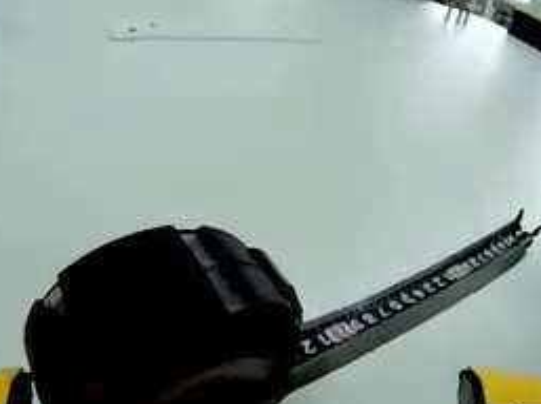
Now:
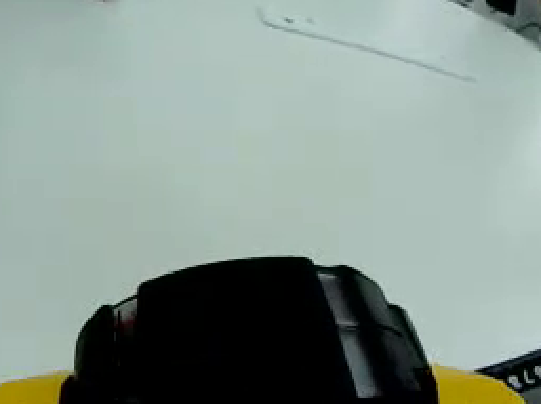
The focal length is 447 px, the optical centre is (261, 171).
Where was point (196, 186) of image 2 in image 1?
[90, 207]
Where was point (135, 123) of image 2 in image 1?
[21, 164]
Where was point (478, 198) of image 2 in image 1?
[349, 150]
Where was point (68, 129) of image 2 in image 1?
out of view
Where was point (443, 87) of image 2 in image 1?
[295, 55]
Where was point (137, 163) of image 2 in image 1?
[33, 200]
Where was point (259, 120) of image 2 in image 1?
[131, 132]
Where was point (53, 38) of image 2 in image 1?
out of view
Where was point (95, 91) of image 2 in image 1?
out of view
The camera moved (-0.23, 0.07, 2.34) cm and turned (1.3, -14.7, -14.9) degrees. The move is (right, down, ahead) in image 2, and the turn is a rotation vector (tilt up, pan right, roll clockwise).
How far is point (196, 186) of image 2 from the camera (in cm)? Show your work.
Match in image 1: (90, 207)
Lens distortion: too large to triangulate
Depth by eye ~ 23.3 cm
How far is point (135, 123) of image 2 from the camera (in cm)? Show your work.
Match in image 1: (21, 164)
Lens distortion: too large to triangulate
Depth by eye ~ 25.9 cm
